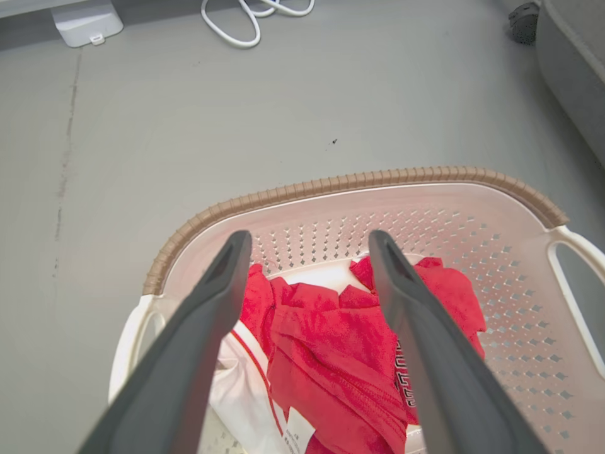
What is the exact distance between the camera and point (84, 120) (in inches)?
16.65

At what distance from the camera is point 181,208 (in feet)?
1.228

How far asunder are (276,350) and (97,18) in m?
0.552

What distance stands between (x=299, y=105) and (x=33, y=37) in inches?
17.86

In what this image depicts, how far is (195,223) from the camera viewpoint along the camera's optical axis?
0.664ft

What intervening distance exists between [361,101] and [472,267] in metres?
0.282

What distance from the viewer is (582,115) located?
0.348 m

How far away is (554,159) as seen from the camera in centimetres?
39.4

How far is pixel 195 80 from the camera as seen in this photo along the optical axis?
0.447 m

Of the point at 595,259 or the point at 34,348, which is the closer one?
the point at 595,259

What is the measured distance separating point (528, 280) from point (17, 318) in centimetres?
48.6

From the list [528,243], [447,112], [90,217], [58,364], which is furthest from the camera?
[447,112]

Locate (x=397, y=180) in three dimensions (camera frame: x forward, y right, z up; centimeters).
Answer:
(21.2, 6.7, 3.3)

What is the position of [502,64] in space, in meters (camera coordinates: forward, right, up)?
(0.459, 0.322, 0.263)

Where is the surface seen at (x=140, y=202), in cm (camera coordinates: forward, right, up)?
(37.8, -19.4, 3.0)

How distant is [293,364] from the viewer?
221 mm

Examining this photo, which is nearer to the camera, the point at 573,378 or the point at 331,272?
the point at 573,378

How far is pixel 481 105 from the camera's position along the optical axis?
0.429 m

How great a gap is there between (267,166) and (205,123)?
110mm

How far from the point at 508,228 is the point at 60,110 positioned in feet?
1.837

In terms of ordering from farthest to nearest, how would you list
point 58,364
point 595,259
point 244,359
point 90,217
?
1. point 90,217
2. point 58,364
3. point 244,359
4. point 595,259

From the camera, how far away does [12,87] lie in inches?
17.60

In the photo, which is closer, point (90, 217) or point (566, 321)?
point (566, 321)
